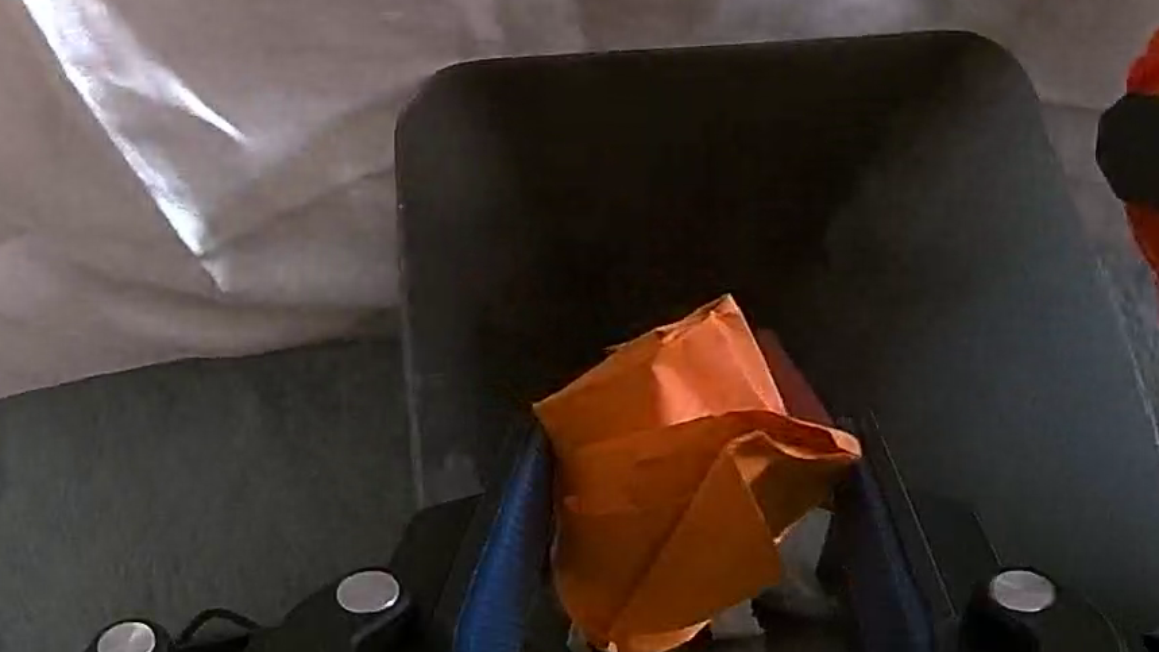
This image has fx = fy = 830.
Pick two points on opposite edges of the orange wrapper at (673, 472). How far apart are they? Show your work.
Real size ≈ 3.8 cm
Endpoints: (599, 364), (756, 593)
Apparent size = √((756 − 599)² + (593 − 364)²) = 278 px
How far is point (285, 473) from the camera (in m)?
0.367
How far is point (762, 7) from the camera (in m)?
0.217
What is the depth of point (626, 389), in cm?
10.9
